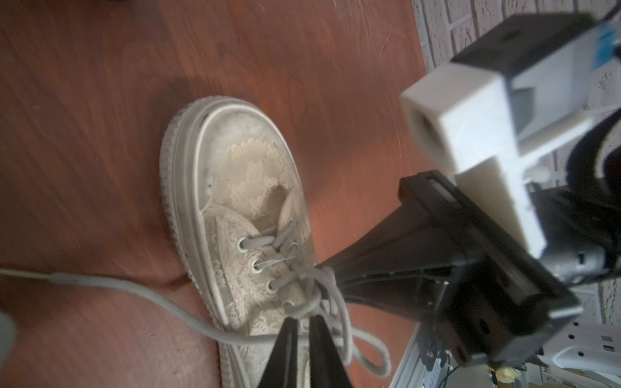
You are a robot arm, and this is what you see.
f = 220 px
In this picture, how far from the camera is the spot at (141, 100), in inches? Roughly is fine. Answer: 6
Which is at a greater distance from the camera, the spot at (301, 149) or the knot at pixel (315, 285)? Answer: spot at (301, 149)
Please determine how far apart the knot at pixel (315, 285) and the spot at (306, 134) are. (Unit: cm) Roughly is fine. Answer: 16
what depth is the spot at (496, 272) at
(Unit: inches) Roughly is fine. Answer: 4
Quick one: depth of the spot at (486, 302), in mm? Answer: 107
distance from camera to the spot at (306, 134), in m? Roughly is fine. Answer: 0.25
